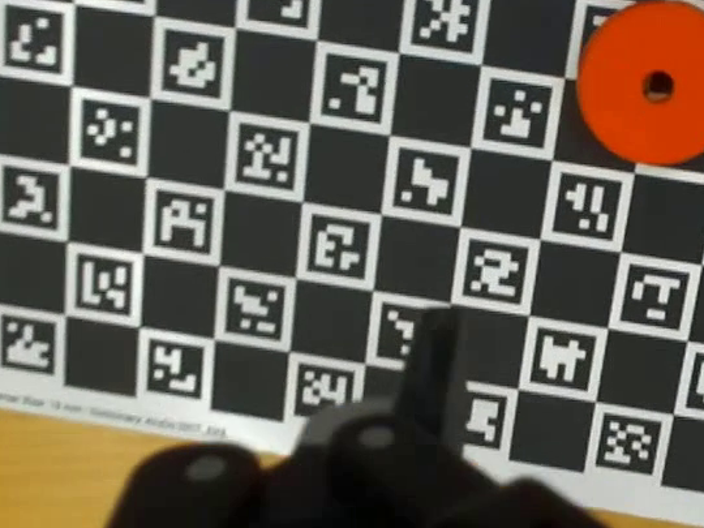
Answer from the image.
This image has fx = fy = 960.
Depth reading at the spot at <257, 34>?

0.237 metres.

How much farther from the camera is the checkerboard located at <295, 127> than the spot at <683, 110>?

0.037 metres.

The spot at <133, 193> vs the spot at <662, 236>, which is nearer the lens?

The spot at <662, 236>.

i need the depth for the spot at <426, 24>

0.225 metres.

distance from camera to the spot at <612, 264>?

0.228 metres.

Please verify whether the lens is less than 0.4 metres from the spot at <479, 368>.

Yep.

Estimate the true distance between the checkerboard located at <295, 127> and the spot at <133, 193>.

0.046 metres.

